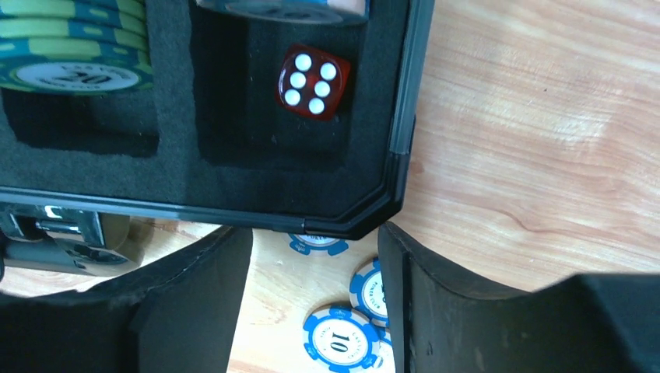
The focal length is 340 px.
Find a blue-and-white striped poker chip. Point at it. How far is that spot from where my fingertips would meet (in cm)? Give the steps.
Where the fingertips would meet: pixel (313, 225), depth ≈ 14.9 cm
Blue-and-white striped poker chip: pixel (340, 336), depth ≈ 16.7 cm
Ahead = object depth - fingertip depth = 16.7 - 14.9 = 1.8 cm
Right of the fingertips ≈ 1.3 cm
Down from the fingertips ≈ 5.8 cm
Distance = √(ahead² + right² + down²) = √(1.8² + 1.3² + 5.8²) = 6.2 cm
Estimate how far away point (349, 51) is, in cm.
9.3
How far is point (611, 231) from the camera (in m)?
0.146
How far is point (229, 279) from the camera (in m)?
0.115
